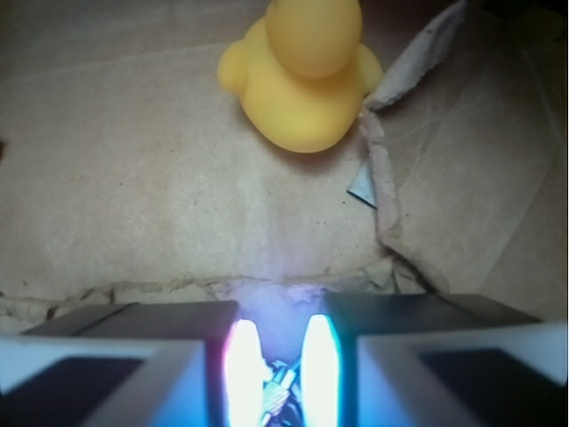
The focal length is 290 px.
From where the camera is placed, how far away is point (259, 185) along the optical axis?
0.239ft

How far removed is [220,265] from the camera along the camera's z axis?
69 mm

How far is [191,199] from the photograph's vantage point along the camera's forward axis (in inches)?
2.83

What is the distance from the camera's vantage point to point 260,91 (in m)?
0.062

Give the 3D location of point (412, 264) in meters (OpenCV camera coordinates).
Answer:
(0.032, 0.011, 0.066)

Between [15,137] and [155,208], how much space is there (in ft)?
0.150

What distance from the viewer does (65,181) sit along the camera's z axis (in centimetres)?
7.1

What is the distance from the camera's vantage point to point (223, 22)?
0.081 meters

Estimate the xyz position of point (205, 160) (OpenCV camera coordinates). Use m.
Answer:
(-0.016, -0.014, 0.074)

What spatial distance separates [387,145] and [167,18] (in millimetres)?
71

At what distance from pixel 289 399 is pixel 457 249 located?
2.11 inches

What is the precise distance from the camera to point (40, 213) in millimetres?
69

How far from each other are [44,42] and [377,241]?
110mm

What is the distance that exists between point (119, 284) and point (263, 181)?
1.64 inches

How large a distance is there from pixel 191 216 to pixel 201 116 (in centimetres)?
2.7

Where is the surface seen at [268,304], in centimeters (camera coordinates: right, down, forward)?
(0.0, 2.0, 6.7)

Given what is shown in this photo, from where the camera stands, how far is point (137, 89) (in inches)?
3.05

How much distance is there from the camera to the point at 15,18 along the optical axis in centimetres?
7.6
